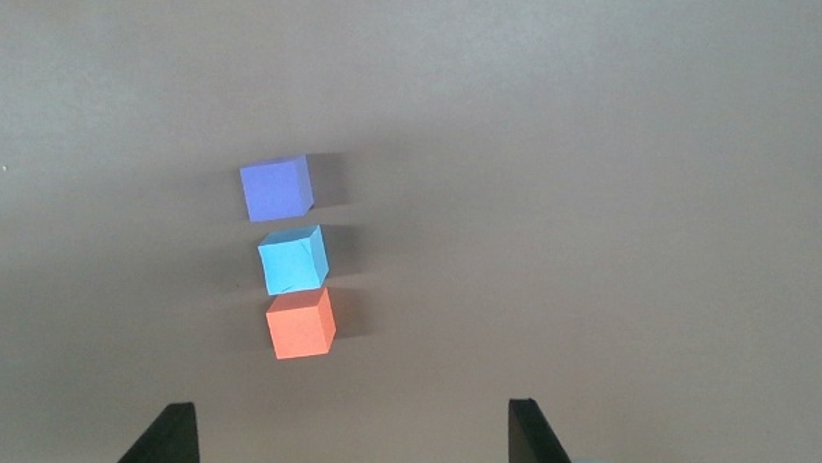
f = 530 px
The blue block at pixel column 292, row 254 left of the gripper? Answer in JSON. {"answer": true}
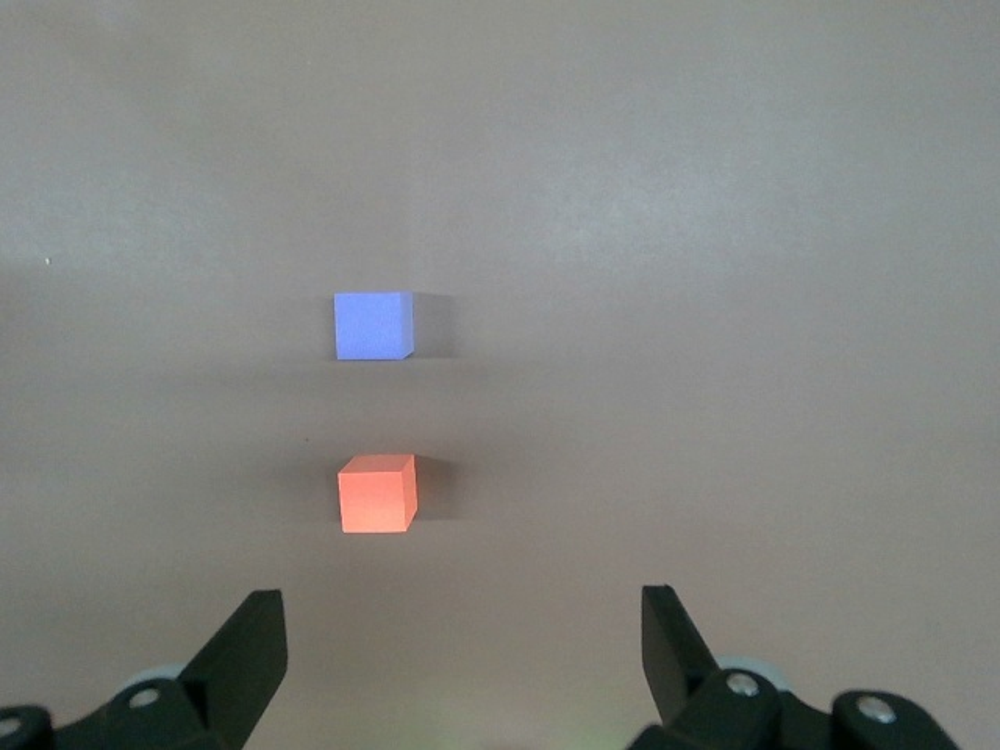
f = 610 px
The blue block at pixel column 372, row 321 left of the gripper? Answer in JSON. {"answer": true}
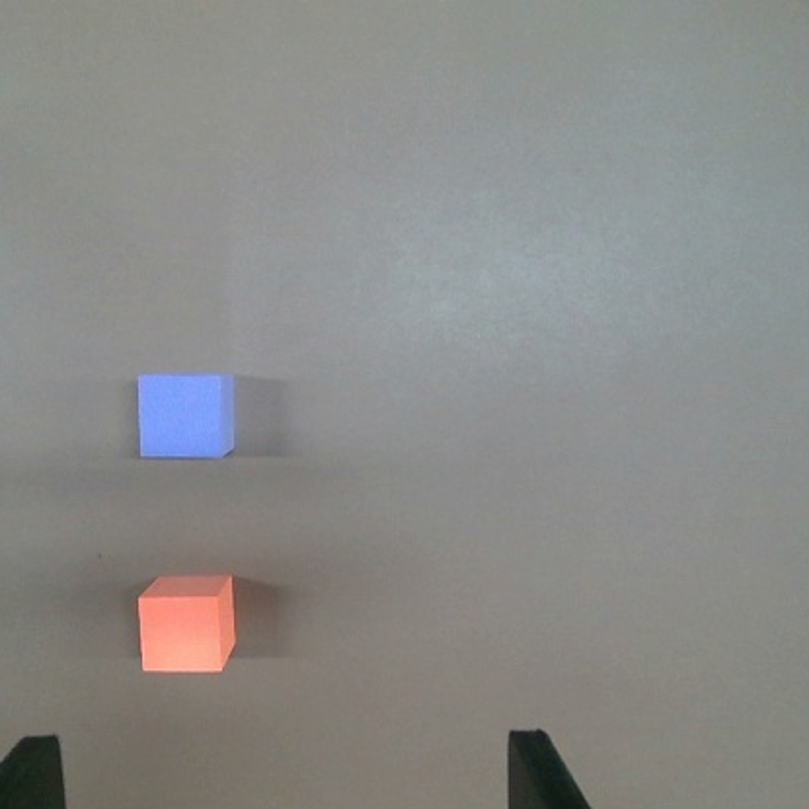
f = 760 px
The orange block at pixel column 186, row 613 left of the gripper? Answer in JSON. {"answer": true}
